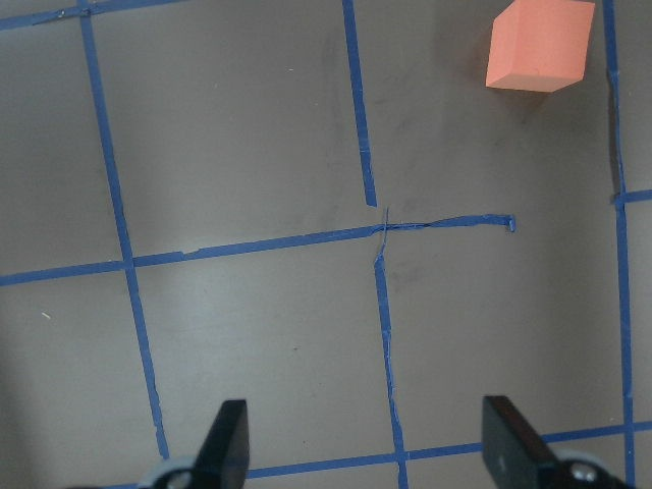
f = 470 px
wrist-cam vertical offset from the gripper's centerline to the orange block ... up: 8 inches
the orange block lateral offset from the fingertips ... right: 6 inches
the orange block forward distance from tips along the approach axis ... 10 inches
